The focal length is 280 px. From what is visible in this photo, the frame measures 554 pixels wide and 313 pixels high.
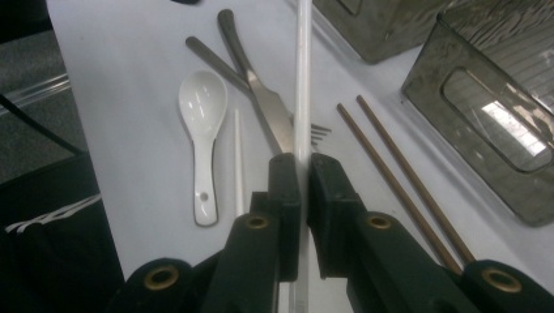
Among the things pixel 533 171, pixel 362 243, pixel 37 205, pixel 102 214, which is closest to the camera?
pixel 362 243

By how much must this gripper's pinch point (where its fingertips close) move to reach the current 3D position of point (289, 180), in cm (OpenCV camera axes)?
(-0.5, -0.1, -2.9)

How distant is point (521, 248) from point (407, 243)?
202 millimetres

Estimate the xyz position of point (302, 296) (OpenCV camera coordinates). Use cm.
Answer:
(0.9, 4.8, 9.6)

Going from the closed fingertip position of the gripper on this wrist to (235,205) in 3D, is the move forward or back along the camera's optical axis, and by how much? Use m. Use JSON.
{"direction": "forward", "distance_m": 0.103}

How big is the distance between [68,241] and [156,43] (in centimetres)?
21.0

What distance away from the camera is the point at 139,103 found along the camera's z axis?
263mm

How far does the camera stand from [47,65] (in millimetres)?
1238

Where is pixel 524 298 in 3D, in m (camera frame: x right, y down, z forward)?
(0.044, 0.025, 0.050)

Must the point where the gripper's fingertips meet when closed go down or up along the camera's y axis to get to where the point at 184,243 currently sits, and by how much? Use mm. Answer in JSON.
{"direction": "down", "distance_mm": 54}

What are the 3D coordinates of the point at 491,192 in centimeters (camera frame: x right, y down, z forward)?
(16.6, 2.7, 21.6)

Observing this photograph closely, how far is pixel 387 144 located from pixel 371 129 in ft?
0.059

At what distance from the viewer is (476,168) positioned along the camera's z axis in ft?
0.718

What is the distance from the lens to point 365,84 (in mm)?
267

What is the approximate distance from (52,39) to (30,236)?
4.844 feet

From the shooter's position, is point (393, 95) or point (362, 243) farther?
point (393, 95)

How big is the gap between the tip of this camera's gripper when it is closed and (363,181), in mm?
126

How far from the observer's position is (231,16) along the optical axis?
30.9 cm

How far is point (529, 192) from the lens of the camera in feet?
0.616

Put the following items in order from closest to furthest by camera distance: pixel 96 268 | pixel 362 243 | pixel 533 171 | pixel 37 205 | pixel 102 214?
pixel 362 243 → pixel 533 171 → pixel 96 268 → pixel 102 214 → pixel 37 205

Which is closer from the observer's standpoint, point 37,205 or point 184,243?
point 184,243

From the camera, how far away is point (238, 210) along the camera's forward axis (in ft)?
0.701

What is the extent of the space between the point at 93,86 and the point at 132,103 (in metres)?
0.049

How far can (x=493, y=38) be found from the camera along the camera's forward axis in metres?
0.273

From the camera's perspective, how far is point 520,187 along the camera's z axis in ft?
0.630

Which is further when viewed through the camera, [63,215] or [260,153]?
[63,215]

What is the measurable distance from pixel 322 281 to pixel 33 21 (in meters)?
1.521
